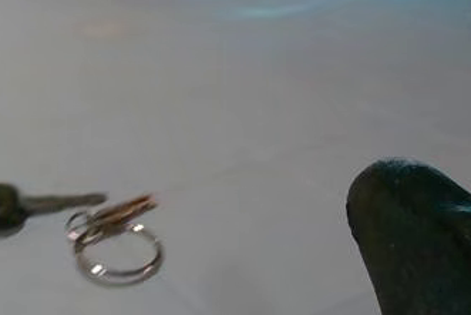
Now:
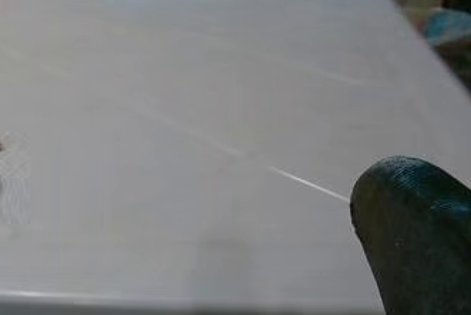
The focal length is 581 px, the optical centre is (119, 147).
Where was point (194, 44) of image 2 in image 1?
[344, 106]
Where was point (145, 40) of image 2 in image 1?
[288, 94]
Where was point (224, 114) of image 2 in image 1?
hidden
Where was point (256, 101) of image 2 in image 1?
hidden
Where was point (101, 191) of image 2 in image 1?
[279, 278]
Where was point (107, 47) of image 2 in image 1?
[247, 97]
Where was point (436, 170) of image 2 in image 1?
on the gripper
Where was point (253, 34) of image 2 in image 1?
[409, 102]
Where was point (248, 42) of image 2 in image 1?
[405, 111]
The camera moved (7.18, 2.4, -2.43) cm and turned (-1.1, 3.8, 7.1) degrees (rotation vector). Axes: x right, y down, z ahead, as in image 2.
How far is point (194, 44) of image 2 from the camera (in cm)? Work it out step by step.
In image 1: (344, 106)
Lens distortion: small
Without the rotation = (344, 106) rotated by (1.1, -3.8, -7.1) degrees = (294, 71)
Disparity in x = 294 - 194 = 100 px
Pixels from centre = 294 - 119 = 175 px
Depth = (focal length · move right - pixels from centre · move ahead) / disparity = (581 · 7.18 - 175 · (-2.43)) / 100 = (4171.58 - (-425.25)) / 100 = 4596.83 / 100 = 46.0 cm
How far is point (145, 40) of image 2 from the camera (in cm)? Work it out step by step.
In image 1: (288, 94)
Lens distortion: small
Without the rotation = (288, 94) rotated by (1.1, -3.8, -7.1) degrees = (239, 66)
Disparity in x = 239 - 145 = 94 px
Pixels from centre = 239 - 119 = 120 px
Depth = (focal length · move right - pixels from centre · move ahead) / disparity = (581 · 7.18 - 120 · (-2.43)) / 94 = (4171.58 - (-291.6)) / 94 = 4463.18 / 94 = 47.5 cm
